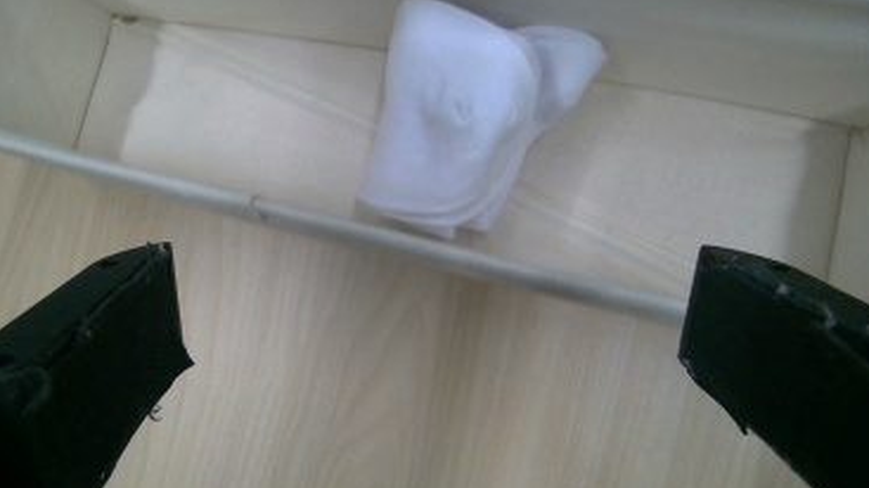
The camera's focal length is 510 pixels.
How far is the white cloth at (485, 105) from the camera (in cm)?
19.5
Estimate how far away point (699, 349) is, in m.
0.087
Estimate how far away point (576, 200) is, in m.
0.243
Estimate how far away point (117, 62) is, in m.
0.309
